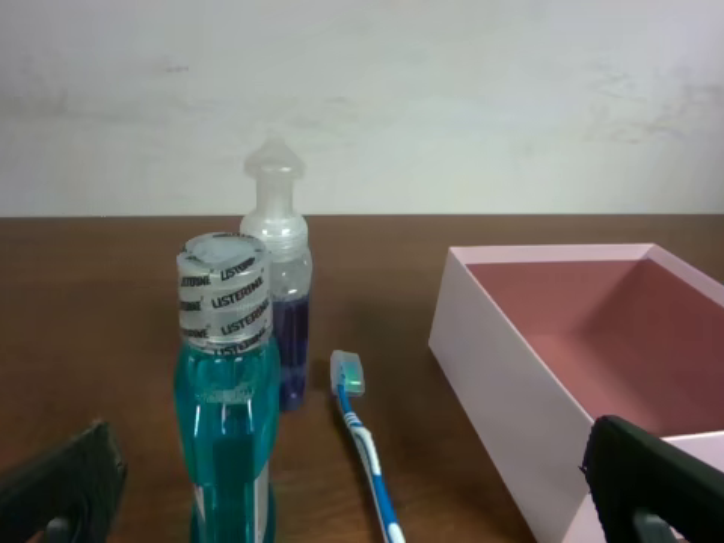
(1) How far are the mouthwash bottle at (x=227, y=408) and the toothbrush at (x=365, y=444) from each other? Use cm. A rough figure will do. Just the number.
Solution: 16
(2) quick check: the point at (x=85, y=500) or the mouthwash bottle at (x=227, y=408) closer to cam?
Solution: point at (x=85, y=500)
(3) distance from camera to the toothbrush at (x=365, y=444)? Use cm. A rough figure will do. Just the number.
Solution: 31
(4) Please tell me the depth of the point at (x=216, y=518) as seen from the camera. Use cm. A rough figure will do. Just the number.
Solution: 18
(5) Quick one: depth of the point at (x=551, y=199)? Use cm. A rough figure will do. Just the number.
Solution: 71
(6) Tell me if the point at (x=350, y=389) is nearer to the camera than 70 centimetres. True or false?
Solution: True
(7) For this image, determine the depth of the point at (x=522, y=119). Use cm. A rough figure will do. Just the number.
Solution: 64
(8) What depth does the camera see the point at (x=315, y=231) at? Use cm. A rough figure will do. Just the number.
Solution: 60
